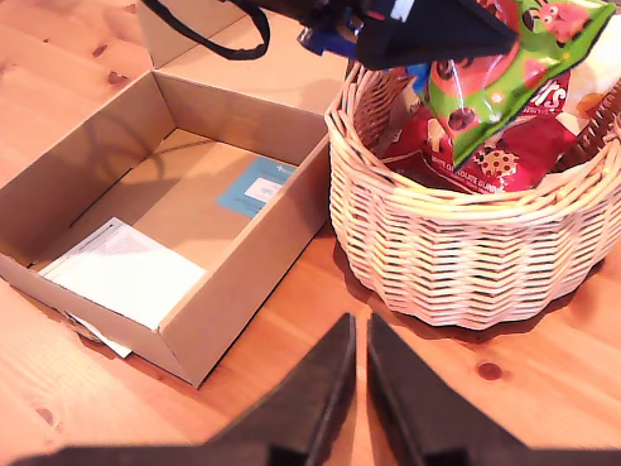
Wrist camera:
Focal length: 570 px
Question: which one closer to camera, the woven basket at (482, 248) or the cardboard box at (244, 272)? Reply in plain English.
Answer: The woven basket is in front.

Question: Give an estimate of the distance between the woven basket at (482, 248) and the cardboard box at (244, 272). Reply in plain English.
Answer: Roughly 5.9 in.

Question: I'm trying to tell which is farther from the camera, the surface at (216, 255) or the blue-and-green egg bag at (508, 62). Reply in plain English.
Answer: The surface at (216, 255).

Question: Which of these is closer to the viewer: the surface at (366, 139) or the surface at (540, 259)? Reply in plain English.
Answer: The surface at (540, 259) is the nearer one.

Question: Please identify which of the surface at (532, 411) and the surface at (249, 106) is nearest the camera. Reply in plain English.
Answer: The surface at (532, 411) is nearer.

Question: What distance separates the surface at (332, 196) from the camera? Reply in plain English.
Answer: That's 13.8 in.

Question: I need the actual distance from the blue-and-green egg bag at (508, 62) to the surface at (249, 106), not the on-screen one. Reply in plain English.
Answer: Looks like 9.8 in.

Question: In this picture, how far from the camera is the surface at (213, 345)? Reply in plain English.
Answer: The depth is 14.5 in.

